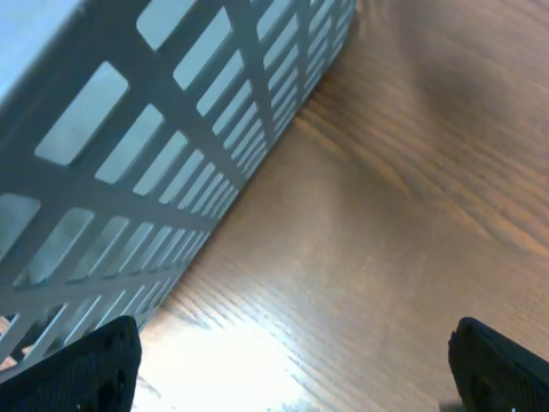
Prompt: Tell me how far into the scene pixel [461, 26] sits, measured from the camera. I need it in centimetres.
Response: 32.4 centimetres, roughly.

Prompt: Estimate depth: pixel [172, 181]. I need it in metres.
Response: Close to 0.177 metres.

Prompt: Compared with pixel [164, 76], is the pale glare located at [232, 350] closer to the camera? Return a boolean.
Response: False

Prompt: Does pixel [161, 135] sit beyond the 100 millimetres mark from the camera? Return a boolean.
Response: True

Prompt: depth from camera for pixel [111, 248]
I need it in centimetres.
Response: The depth is 16.5 centimetres.

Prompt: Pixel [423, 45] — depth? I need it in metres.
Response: Depth: 0.326 metres.

